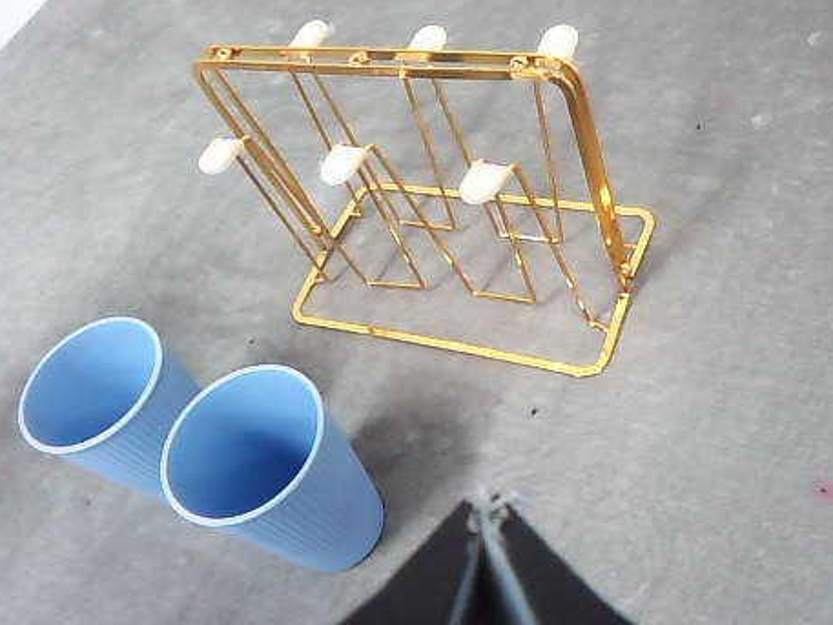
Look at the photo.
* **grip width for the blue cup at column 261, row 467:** 0.077 m
